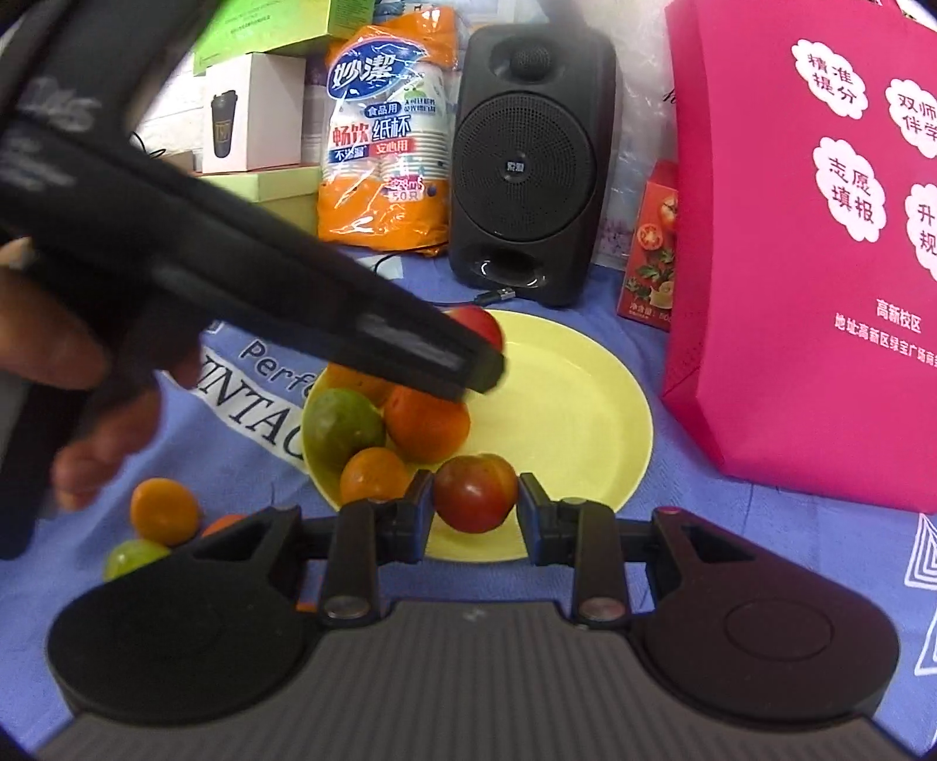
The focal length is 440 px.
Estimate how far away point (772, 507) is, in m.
0.190
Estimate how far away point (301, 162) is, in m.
0.500
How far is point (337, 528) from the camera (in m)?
0.081
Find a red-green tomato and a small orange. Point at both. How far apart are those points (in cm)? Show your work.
Red-green tomato: pixel (476, 493), depth ~ 12.3 cm
Small orange: pixel (375, 475), depth ~ 17.5 cm
Difference across the image ~ 4.2 cm
Depth difference = 17.5 - 12.3 = 5.2 cm
Distance = sqrt(difference across the image**2 + depth difference**2) = sqrt(4.2**2 + 5.2**2) = 6.7 cm
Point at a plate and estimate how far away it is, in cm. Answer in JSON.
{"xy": [586, 410], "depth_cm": 24.5}
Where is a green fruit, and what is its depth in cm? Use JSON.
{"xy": [343, 425], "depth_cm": 19.4}
